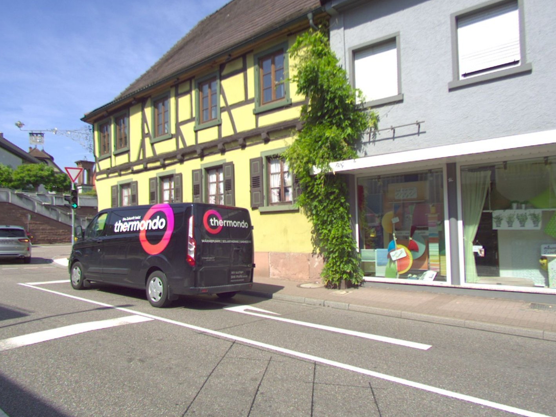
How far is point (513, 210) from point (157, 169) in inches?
442

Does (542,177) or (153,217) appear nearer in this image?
(153,217)

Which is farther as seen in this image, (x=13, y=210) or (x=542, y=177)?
(x=13, y=210)

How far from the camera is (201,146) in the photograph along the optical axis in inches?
491

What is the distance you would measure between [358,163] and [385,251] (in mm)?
2306

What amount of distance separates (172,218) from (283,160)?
449cm

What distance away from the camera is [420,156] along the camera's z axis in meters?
7.51

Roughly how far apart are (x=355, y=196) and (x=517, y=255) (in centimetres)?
343

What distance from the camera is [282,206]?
10.5 m

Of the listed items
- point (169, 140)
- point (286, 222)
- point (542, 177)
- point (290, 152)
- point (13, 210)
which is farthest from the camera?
point (13, 210)

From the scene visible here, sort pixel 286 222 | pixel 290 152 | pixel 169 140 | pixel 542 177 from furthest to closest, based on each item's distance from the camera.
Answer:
pixel 169 140
pixel 286 222
pixel 290 152
pixel 542 177

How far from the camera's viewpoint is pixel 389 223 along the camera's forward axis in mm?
9205

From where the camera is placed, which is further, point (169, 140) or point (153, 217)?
point (169, 140)

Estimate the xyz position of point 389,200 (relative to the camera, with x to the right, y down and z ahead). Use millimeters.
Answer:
(2662, -188, 9541)

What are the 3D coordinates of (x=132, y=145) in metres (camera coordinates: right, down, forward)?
(-5.74, -2.43, 15.19)

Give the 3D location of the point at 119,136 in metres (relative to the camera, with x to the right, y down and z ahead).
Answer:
(-6.68, -2.94, 16.10)

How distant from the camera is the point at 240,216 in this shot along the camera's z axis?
22.8ft

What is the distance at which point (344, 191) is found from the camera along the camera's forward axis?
357 inches

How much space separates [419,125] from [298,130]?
3.08 metres

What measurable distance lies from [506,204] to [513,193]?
0.50 meters

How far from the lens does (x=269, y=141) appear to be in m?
10.9

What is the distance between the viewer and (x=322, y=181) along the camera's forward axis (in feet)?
29.2

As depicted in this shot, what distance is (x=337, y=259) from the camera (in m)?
8.88
